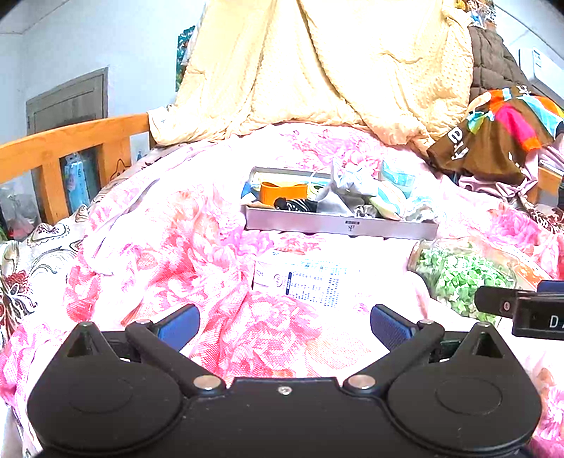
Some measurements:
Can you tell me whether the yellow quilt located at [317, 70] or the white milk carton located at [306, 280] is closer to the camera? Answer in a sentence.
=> That's the white milk carton.
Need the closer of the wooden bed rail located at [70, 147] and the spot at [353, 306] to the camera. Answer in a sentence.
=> That would be the spot at [353, 306].
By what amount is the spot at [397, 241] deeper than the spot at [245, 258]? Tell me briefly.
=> Something like 0.109 metres.
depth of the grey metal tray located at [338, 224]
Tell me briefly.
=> About 0.416 metres from the camera.
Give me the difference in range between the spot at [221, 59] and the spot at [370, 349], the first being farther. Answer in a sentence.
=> The spot at [221, 59] is 0.713 metres farther back.
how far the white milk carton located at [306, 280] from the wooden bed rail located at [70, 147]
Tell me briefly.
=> Close to 0.486 metres.
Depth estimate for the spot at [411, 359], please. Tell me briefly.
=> Roughly 0.069 metres.
